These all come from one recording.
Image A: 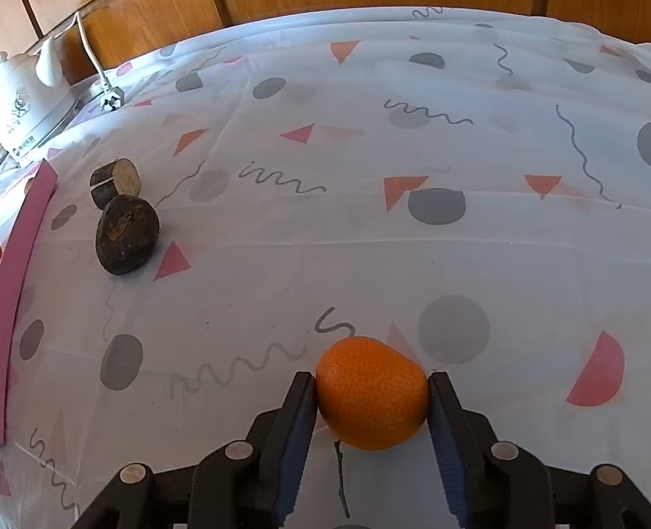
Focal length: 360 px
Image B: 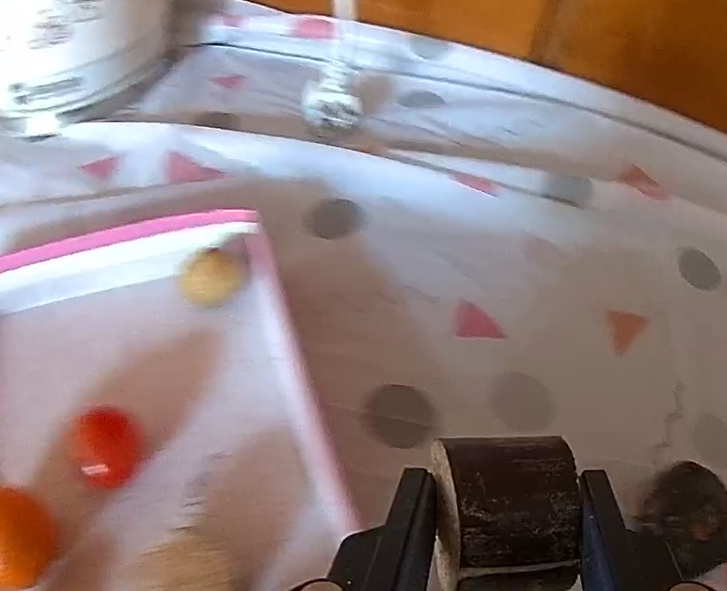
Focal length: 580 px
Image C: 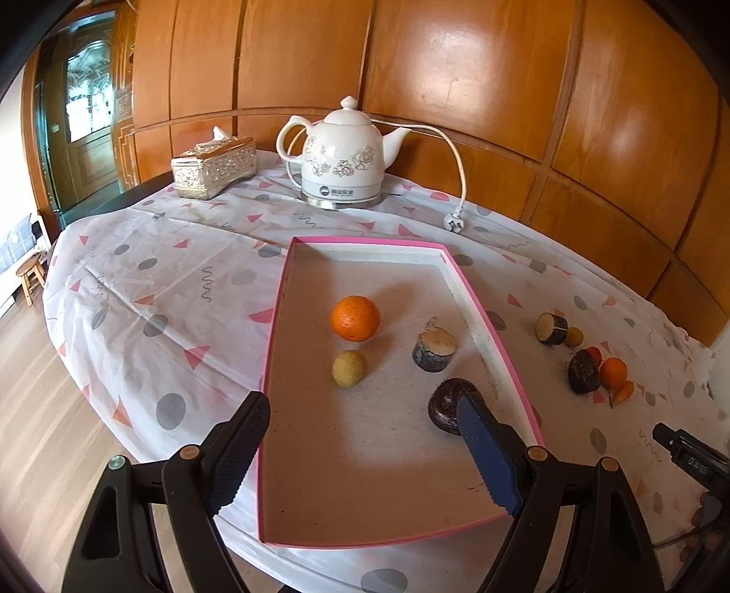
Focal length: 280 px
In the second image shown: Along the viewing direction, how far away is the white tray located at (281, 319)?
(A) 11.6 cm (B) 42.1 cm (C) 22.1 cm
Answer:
C
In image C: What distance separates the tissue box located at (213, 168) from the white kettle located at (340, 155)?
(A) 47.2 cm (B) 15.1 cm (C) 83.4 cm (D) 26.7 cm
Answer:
D
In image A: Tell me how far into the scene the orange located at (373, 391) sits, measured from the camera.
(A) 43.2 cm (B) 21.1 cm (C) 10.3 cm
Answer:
C
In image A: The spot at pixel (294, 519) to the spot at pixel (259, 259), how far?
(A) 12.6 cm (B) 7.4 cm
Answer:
A
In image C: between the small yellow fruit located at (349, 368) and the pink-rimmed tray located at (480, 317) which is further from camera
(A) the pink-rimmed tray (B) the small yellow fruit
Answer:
A
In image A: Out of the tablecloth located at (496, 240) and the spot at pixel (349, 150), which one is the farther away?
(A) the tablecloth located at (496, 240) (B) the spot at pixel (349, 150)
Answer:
B
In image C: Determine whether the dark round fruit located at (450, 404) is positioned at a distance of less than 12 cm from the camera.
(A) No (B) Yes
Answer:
A
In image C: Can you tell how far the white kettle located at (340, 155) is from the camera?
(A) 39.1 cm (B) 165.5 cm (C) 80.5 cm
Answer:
A
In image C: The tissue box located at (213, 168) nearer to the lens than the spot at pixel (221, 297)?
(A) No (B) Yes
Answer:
A
